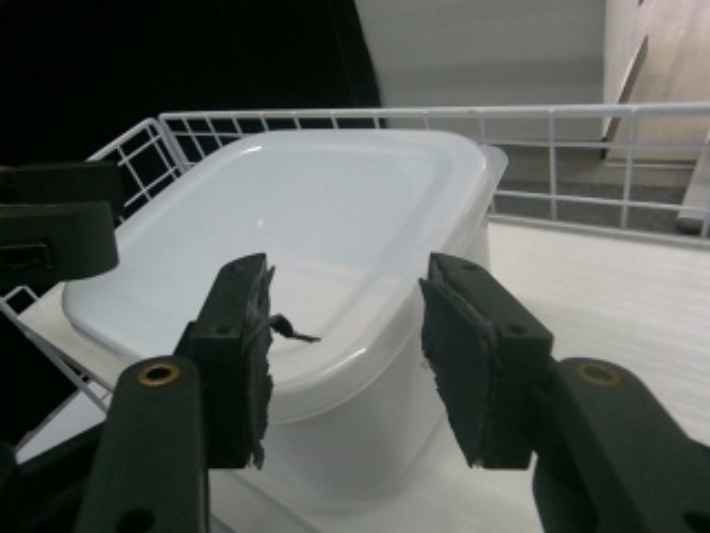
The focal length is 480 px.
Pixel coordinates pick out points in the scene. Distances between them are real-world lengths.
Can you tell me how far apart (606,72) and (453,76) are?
1.530ft

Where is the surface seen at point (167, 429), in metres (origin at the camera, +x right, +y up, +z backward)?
(-0.023, -0.020, -0.058)

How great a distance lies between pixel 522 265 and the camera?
202mm

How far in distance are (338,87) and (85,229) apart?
1.306m

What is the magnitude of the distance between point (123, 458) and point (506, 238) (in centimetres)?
18.9

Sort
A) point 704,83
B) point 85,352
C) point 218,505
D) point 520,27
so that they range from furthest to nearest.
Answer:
point 704,83 > point 520,27 > point 218,505 > point 85,352

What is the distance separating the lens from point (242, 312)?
0.271ft

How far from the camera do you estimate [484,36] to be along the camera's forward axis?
5.091ft

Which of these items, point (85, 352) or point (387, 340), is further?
point (85, 352)

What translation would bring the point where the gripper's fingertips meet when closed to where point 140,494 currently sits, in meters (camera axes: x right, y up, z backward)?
(-0.020, -0.017, 0.065)

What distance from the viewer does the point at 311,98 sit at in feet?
4.630

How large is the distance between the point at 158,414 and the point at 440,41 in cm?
177.7

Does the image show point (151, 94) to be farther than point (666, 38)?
No

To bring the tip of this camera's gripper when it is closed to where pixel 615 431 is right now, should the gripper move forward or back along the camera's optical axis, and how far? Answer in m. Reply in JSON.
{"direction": "back", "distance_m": 0.051}

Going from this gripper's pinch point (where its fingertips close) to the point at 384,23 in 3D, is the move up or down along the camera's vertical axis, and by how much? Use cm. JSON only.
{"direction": "up", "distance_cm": 84.7}

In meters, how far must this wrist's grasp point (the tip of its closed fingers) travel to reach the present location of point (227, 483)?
0.312

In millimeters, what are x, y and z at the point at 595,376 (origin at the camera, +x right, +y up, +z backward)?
(35, -16, -73)

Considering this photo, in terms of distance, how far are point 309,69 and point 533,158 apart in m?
0.851

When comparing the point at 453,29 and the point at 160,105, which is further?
the point at 453,29

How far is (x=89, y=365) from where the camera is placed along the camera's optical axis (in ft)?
0.732

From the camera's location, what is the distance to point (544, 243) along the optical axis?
204mm

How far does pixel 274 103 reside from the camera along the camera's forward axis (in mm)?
1470

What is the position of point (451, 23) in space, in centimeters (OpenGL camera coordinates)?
(30.5, 77.7, -157.2)

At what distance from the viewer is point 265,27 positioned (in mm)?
1318

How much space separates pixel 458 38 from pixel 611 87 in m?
0.493

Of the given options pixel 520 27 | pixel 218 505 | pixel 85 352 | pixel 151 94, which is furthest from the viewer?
pixel 520 27

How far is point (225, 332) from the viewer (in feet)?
0.252
